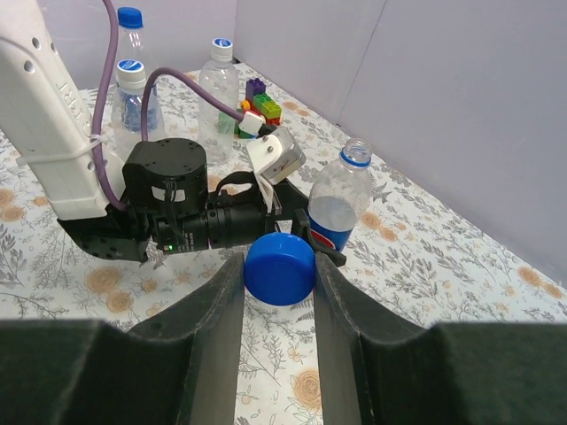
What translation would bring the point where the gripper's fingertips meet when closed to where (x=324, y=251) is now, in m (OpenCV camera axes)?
(0.044, 0.018, 0.214)

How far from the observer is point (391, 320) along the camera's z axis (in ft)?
0.26

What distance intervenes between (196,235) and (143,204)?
0.192 feet

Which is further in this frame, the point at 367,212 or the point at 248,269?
the point at 367,212

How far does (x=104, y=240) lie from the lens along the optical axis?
33.4 cm

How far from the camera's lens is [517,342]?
0.03 m

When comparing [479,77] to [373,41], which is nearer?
[479,77]

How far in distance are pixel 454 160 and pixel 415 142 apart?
84 mm

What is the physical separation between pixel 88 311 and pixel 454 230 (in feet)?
1.98

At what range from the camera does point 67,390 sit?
3.3 centimetres

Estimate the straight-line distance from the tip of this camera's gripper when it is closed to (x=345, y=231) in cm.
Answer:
24.5

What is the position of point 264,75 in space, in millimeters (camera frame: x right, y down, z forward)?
(-53, -382, 943)

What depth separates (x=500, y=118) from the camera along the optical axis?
584 millimetres

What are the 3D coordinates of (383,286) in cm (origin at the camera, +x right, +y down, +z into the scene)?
(14.9, 10.5, 52.0)

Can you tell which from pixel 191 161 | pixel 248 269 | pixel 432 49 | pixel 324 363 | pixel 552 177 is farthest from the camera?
pixel 432 49

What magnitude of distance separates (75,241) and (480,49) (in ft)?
2.13

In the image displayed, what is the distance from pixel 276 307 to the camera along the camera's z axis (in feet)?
1.51

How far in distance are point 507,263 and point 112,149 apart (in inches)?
28.58

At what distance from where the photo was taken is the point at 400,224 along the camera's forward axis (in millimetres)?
626

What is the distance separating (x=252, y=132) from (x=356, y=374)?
11.72 inches

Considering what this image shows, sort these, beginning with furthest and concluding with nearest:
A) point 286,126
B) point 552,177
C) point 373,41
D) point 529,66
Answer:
point 286,126 > point 373,41 > point 552,177 > point 529,66

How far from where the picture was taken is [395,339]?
0.209 feet

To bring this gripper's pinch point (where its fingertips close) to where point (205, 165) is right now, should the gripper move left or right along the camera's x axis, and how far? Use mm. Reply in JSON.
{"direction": "left", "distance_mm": 68}

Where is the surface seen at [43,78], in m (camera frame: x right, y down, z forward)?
(-0.168, -0.097, 0.241)

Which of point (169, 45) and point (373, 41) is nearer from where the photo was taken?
point (373, 41)

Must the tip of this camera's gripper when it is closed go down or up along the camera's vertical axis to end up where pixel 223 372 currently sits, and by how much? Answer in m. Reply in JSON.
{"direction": "down", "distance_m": 0.024}

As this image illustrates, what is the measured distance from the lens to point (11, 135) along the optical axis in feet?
0.87
